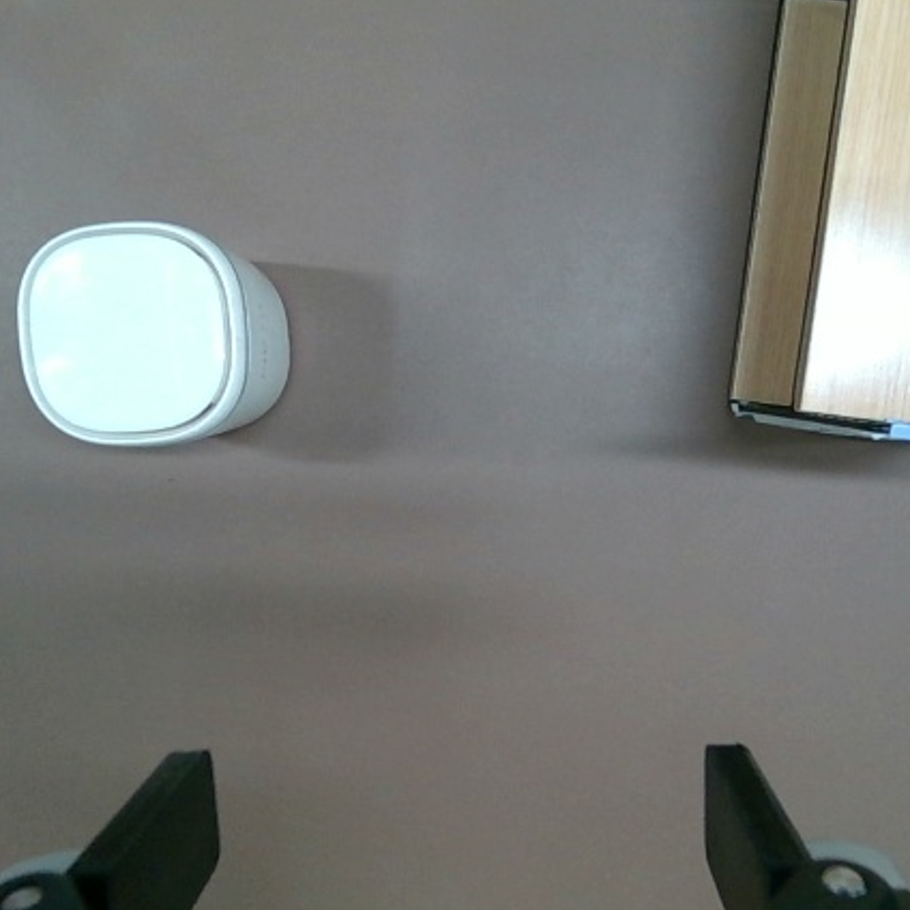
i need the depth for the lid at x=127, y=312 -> Approximately 19.0 in
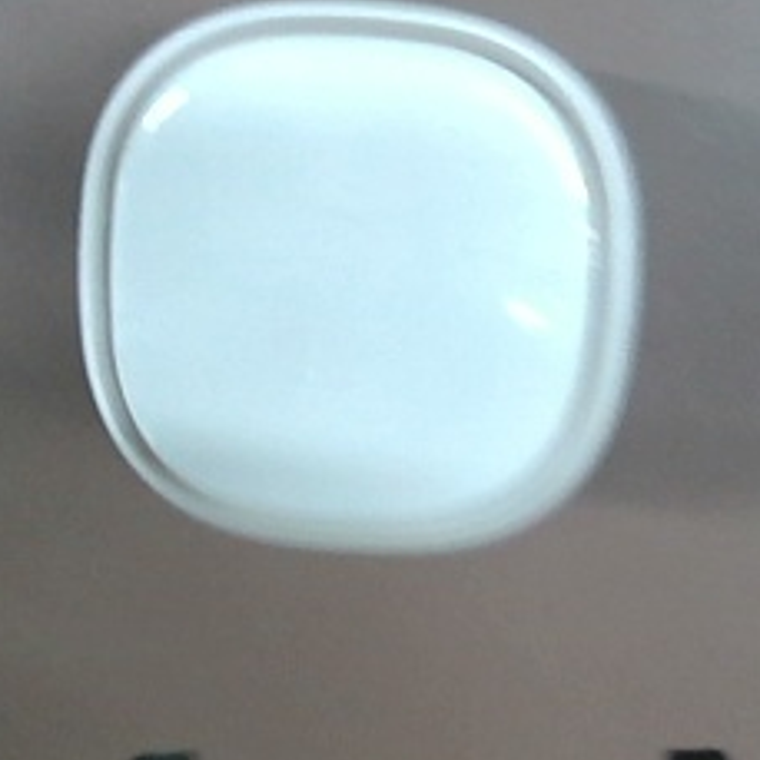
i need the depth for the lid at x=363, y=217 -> Approximately 11.6 in
